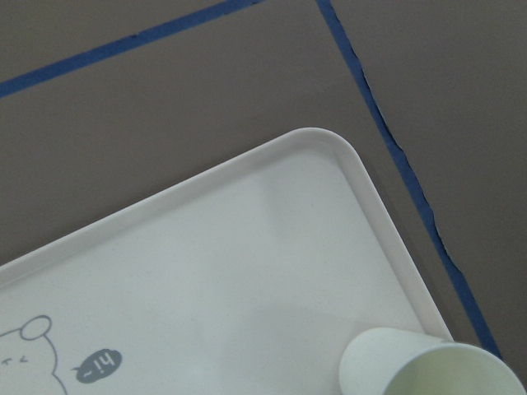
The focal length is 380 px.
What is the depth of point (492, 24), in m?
0.29
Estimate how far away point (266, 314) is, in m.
0.25
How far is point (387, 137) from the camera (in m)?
0.27
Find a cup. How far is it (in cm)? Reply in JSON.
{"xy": [387, 361], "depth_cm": 18.7}
